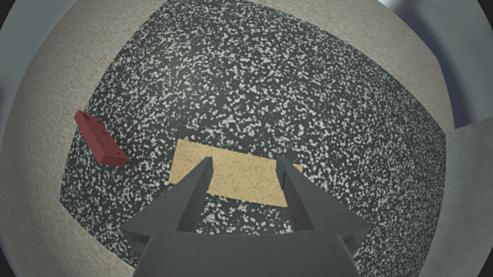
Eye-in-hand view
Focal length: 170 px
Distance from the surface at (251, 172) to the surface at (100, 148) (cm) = 31
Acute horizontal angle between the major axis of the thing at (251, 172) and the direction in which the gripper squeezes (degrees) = 12
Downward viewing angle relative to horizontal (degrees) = 77
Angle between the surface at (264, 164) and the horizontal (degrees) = 0
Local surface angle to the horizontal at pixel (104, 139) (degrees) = 90
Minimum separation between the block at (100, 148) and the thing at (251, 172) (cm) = 15
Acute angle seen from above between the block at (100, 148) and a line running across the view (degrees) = 39
